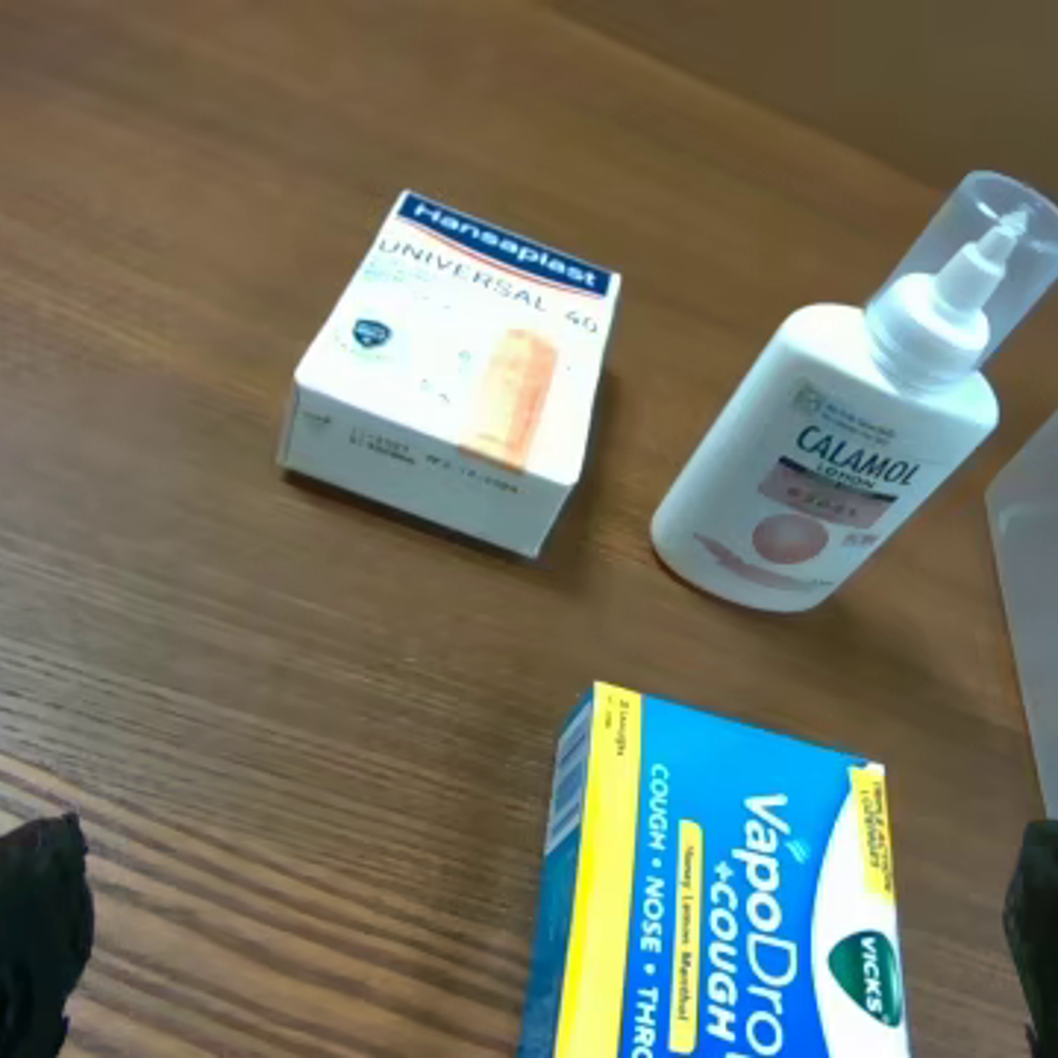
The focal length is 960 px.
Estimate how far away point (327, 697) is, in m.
0.238
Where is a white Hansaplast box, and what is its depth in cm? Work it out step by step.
Position in the image: (456, 365)
Endpoints: (327, 323), (592, 420)
Apparent span = √((592 − 327)² + (420 − 323)²) = 282 px
Actual span ≈ 7.8 cm
Depth = focal length × actual span ÷ apparent span = 960 × 7.8 ÷ 282 = 26.6 cm
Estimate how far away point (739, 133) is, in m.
0.532
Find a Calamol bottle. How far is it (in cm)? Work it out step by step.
Position in the image: (847, 442)
Endpoints: (690, 581), (1052, 207)
Apparent span = √((1052 − 690)² + (581 − 207)²) = 520 px
Actual span ≈ 14.0 cm
Depth = focal length × actual span ÷ apparent span = 960 × 14.0 ÷ 520 = 25.8 cm
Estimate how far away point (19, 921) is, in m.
0.083
